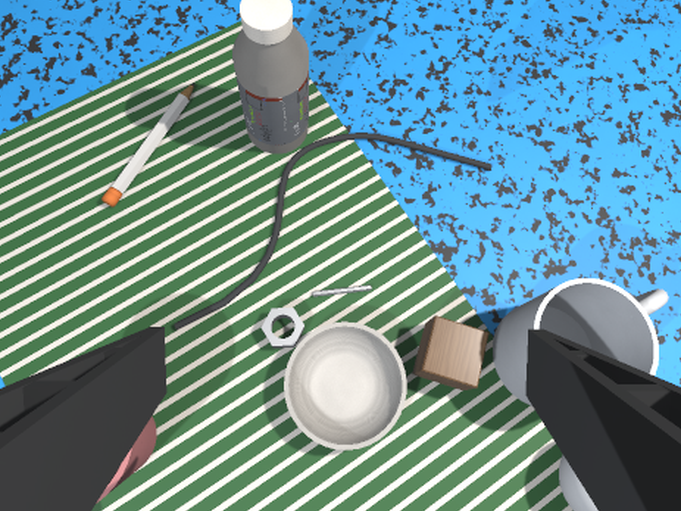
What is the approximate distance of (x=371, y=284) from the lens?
0.419m

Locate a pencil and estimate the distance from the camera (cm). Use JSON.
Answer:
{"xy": [147, 147], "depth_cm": 42.7}

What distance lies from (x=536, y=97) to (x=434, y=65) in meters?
0.090

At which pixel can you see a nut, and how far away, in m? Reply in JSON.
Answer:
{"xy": [277, 315], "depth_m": 0.395}

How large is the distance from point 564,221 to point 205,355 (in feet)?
0.943

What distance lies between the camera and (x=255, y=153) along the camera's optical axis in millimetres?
442

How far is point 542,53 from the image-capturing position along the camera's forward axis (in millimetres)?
483

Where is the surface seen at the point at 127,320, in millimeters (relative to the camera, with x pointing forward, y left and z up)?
(402, 149, -45)

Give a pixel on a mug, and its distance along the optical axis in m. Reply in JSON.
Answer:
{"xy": [584, 323], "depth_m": 0.408}

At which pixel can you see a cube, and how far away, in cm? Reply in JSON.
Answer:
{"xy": [450, 354], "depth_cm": 37.2}

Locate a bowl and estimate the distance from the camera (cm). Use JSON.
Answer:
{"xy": [344, 386], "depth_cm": 39.5}

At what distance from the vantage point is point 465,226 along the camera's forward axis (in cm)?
43.6

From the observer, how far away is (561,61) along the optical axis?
1.582ft

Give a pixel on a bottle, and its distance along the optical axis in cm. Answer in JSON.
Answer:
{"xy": [272, 71], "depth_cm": 34.1}

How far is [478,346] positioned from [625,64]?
298mm

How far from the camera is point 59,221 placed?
1.372 feet

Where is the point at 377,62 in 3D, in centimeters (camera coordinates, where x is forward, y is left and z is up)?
(47.1, -3.1, 16.3)

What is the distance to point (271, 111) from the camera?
379 mm

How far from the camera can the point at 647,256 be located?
1.436 feet
